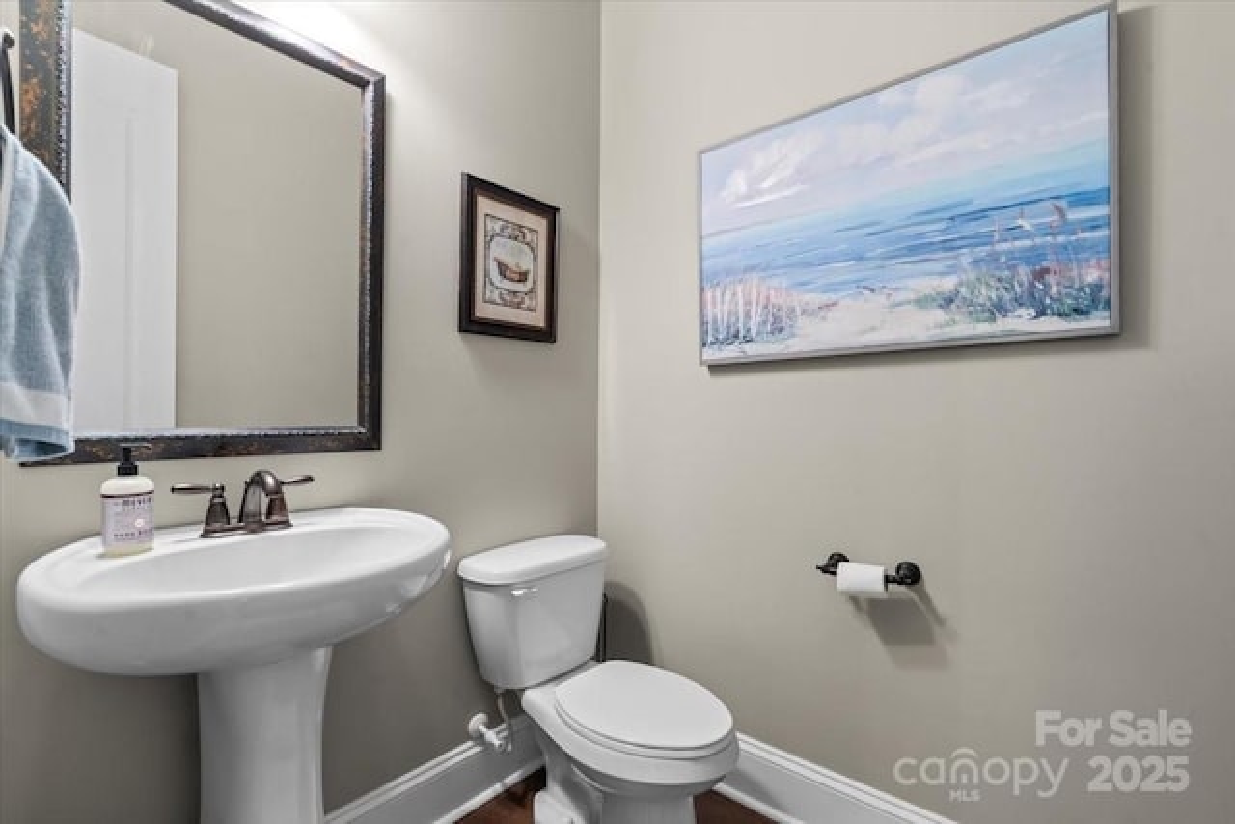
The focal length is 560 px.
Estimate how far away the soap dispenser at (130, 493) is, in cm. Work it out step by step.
Edge pixels: (127, 443), (127, 555)
Actual size ≈ 18.0 cm
Size in pixels = 555 - 443 = 112 px
Depth = focal length × actual size / size in pixels = 560 × 18.0 / 112 = 90.0 cm
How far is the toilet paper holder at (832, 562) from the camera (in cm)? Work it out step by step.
Edge pixels: (816, 564), (922, 579)
Actual size ≈ 24.8 cm
Size in pixels = √((922 - 816)² + (579 - 564)²) = 107 px
Depth = focal length × actual size / size in pixels = 560 × 24.8 / 107 = 129.8 cm
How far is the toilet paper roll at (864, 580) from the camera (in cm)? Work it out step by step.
Edge pixels: (835, 578), (886, 584)
Actual size ≈ 12.1 cm
Size in pixels = √((886 - 835)² + (584 - 578)²) = 51 px
Depth = focal length × actual size / size in pixels = 560 × 12.1 / 51 = 132.9 cm
